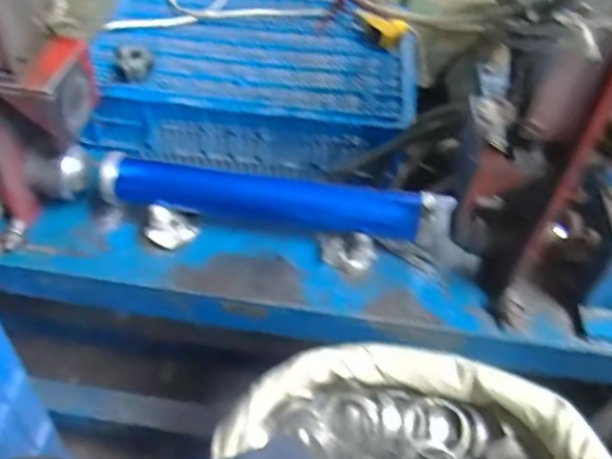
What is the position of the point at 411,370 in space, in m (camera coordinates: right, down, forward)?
(0.104, 0.138, 0.586)

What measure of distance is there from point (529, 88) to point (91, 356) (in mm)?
845

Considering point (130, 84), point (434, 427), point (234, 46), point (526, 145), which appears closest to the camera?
point (526, 145)

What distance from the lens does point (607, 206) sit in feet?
1.893

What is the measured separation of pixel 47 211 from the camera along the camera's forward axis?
2.109 feet

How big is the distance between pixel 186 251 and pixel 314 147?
0.483 meters

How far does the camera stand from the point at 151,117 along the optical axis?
3.409 ft

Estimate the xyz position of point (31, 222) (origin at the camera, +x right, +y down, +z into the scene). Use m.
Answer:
(-0.306, -0.008, 0.645)

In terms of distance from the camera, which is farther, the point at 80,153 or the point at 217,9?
the point at 217,9

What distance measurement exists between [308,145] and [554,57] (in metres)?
0.658

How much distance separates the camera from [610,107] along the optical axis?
0.438 metres

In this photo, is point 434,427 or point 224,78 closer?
point 434,427

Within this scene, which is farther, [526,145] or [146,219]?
[146,219]

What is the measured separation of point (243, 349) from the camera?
93.8 cm

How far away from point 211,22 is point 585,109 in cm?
88.8

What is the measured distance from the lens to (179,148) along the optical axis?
3.586 feet

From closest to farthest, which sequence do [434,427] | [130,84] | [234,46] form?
1. [434,427]
2. [130,84]
3. [234,46]

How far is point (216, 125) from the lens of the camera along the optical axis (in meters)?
1.049

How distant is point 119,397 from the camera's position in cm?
90.1

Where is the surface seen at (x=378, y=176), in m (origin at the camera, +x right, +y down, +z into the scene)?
(0.116, -0.085, 0.946)

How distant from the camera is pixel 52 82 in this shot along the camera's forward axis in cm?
50.6

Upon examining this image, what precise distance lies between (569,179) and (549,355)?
0.208m

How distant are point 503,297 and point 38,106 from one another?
1.570 ft
